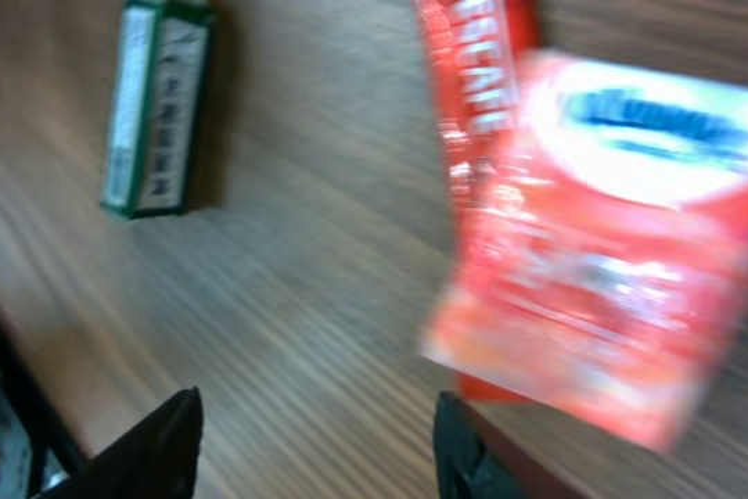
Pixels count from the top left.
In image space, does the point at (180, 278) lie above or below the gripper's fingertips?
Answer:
Above
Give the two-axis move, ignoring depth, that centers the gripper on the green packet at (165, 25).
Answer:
Left 6.2 cm, then up 7.8 cm
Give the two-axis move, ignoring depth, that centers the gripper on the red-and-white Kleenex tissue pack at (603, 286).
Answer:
Right 5.7 cm, then up 2.7 cm
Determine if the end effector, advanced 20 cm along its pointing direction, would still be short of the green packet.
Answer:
Nope
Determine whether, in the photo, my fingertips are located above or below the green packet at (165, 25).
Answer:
Below
